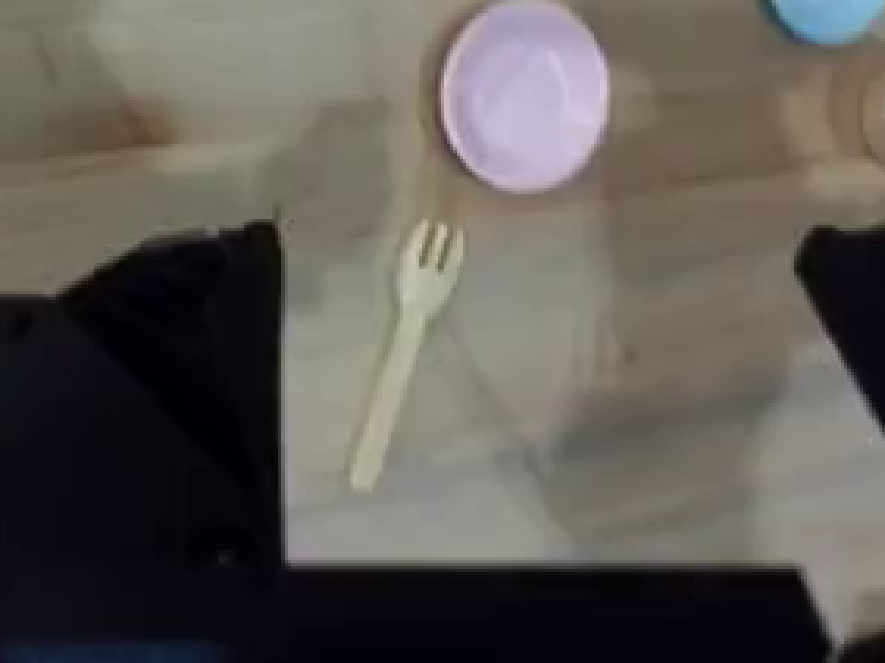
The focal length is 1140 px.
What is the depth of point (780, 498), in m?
0.55
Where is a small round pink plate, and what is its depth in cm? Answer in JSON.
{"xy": [526, 64], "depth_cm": 47.1}
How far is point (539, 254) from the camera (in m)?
0.48
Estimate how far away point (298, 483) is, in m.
0.45
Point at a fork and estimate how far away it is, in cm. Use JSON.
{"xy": [436, 245], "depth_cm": 46.6}
